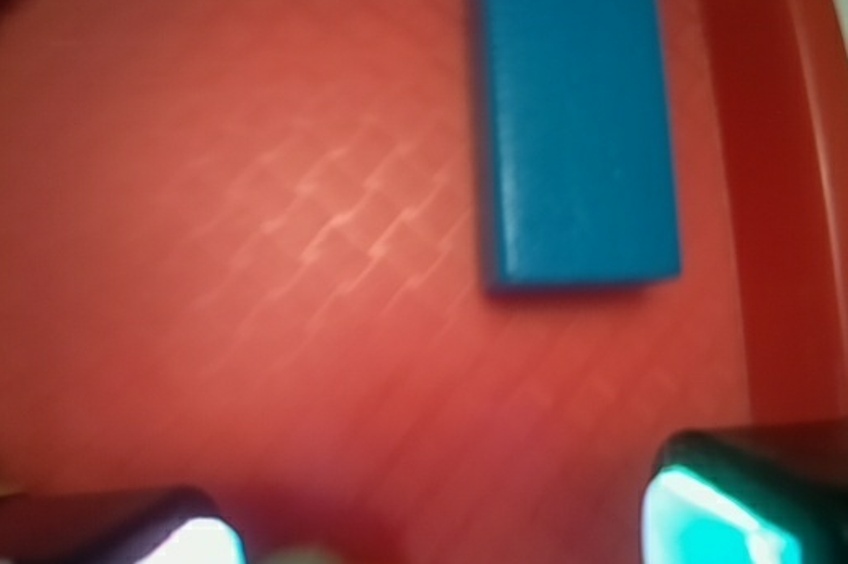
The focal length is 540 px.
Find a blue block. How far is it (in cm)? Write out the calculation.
Pixel: (574, 99)
Edge pixels: (478, 110), (667, 99)
Apparent span = √((667 - 478)² + (110 - 99)²) = 189 px
True span ≈ 3.2 cm
Distance = focal length · true span / apparent span = 540 · 3.2 / 189 = 9.1 cm
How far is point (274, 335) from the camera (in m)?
0.096
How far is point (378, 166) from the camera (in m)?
0.100
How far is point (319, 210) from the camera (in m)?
0.098
